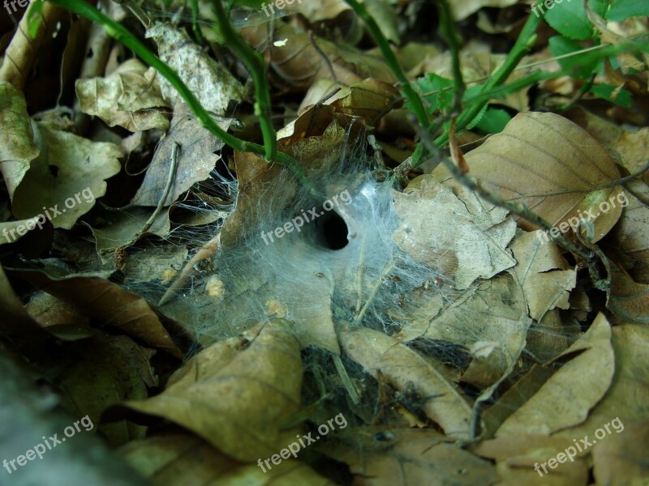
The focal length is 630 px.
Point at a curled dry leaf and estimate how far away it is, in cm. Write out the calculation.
Position in the image: (549, 172)
Edge pixels: (481, 146), (621, 201)
Size in pixels = sqrt((621 - 481)^2 + (201 - 146)^2) = 150 px
True size: about 6.0 cm
Distance from the camera = focal length * true size / size in pixels = 630 * 6.0 / 150 = 25.2 cm
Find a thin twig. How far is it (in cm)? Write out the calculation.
Position in the image: (165, 193)
Edge pixels: (127, 245), (178, 144)
Size in pixels = sqrt((178 - 127)^2 + (245 - 144)^2) = 113 px
True size: about 4.7 cm
Distance from the camera = focal length * true size / size in pixels = 630 * 4.7 / 113 = 26.2 cm
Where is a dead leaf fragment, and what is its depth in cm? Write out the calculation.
Position in the image: (237, 394)
Edge pixels: (135, 410), (302, 369)
Size in pixels = sqrt((302 - 135)^2 + (410 - 369)^2) = 172 px
True size: about 5.1 cm
Distance from the camera = focal length * true size / size in pixels = 630 * 5.1 / 172 = 18.7 cm
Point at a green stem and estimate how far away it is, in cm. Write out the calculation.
Position in the image: (499, 75)
Edge pixels: (444, 145), (541, 17)
Size in pixels = sqrt((541 - 444)^2 + (145 - 17)^2) = 161 px
True size: about 5.5 cm
Distance from the camera = focal length * true size / size in pixels = 630 * 5.5 / 161 = 21.5 cm
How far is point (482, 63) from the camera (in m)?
0.342
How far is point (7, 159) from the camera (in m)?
0.250
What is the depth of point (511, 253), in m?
0.239
